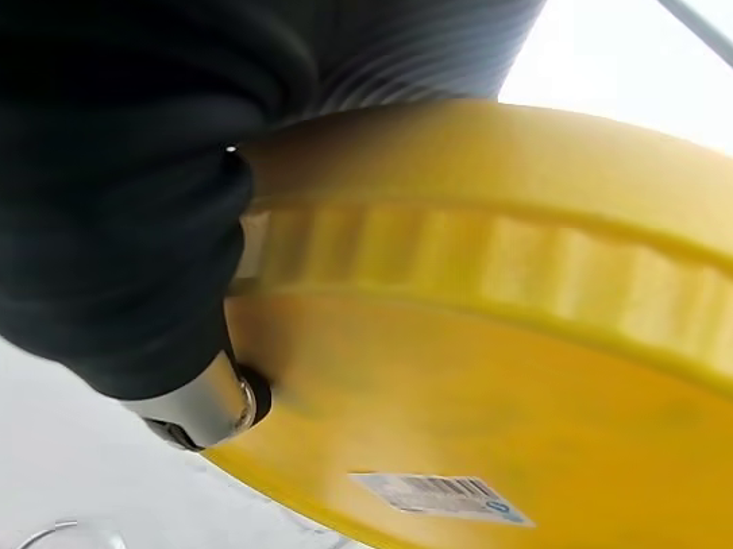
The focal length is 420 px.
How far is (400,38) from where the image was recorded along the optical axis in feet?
0.226

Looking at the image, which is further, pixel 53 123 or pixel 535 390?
pixel 535 390

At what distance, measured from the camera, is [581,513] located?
0.128 metres

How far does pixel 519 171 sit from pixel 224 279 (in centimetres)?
4.7

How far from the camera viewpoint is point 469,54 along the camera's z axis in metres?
0.075

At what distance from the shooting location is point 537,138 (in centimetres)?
6.9

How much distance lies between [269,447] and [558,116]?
13.8 cm

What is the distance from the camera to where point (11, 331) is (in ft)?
0.204

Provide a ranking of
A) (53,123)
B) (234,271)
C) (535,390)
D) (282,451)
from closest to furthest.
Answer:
(53,123), (234,271), (535,390), (282,451)

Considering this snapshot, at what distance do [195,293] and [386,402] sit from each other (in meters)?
0.063

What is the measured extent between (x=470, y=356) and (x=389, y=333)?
0.69 inches

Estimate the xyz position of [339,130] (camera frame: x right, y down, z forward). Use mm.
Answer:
(-5, -25, 77)

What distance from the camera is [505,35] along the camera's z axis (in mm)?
75

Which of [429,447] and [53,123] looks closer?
[53,123]

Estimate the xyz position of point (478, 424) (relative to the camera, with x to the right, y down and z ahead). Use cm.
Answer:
(2.8, 3.7, 10.5)

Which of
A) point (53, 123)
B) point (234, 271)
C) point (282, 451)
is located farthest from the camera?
point (282, 451)

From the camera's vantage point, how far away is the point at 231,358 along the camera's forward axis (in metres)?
0.086

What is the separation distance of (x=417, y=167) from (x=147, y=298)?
0.044m

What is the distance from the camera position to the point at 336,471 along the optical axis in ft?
0.490

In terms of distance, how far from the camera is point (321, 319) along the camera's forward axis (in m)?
0.090

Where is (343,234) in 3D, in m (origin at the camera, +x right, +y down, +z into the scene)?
(-0.004, -0.006, 0.066)

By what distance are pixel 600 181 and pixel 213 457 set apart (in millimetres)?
162

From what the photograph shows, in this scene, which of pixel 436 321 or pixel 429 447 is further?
pixel 429 447
